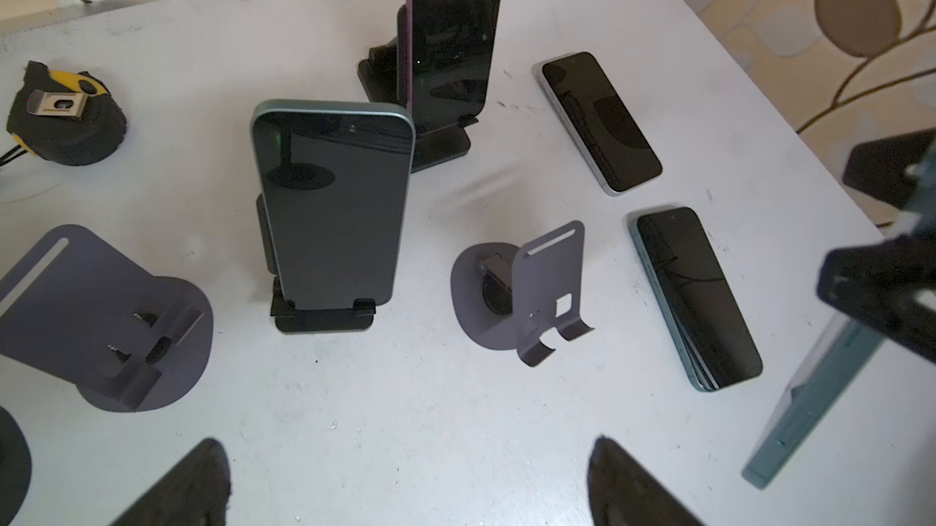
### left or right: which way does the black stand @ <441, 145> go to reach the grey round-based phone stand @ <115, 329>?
Left

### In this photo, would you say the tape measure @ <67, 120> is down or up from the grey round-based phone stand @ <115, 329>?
Up

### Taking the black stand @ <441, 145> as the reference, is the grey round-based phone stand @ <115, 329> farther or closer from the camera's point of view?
Closer

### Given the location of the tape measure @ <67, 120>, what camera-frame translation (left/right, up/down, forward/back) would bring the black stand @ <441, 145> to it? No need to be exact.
Left 27 centimetres, up 0 centimetres, back 8 centimetres

